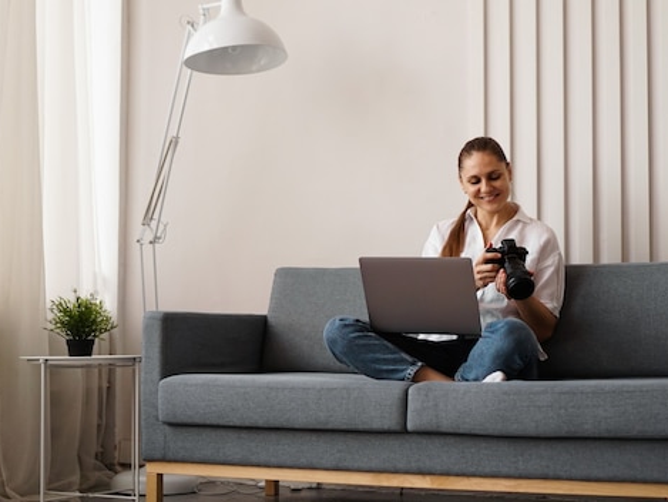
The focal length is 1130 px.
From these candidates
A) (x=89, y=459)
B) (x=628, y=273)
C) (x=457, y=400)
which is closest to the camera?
(x=457, y=400)

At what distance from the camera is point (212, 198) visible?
4.01 m

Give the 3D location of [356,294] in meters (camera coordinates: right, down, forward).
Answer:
(0.07, 0.13, 3.35)

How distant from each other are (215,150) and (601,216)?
1401 millimetres

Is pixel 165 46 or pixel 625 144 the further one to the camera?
pixel 165 46

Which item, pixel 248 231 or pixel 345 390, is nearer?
pixel 345 390

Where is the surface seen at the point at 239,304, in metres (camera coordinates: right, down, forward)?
(-0.33, 0.19, 3.92)

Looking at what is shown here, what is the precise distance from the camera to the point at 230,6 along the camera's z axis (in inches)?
135

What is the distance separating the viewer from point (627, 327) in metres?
2.97

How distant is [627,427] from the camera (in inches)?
93.6

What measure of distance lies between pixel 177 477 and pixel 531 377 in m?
1.34

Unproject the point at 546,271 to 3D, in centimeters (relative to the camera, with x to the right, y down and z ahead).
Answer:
(56, 5, 298)

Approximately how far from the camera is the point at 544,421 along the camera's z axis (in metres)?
2.45

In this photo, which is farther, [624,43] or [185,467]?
[624,43]

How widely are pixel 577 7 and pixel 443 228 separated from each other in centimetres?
86

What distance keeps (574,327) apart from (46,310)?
167cm

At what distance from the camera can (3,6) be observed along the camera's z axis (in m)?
3.45

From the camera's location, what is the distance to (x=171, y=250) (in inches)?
160

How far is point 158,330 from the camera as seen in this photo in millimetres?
2993

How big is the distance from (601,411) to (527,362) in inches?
12.2

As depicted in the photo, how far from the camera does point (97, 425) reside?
3876mm

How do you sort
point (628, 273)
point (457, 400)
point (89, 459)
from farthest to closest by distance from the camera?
1. point (89, 459)
2. point (628, 273)
3. point (457, 400)

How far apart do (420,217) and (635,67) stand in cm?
82
